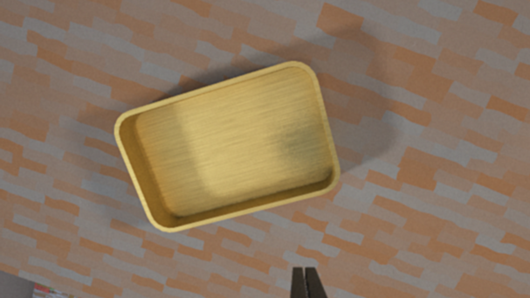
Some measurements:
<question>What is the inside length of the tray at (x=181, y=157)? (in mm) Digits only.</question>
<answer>131</answer>
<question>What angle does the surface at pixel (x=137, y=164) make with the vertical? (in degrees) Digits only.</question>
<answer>0</answer>
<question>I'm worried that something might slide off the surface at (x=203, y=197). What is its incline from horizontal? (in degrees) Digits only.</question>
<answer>0</answer>
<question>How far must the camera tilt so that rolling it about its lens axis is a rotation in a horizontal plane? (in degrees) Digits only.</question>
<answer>13</answer>
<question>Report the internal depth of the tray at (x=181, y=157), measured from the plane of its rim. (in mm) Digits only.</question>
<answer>20</answer>
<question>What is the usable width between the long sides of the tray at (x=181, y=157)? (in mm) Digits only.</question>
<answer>81</answer>
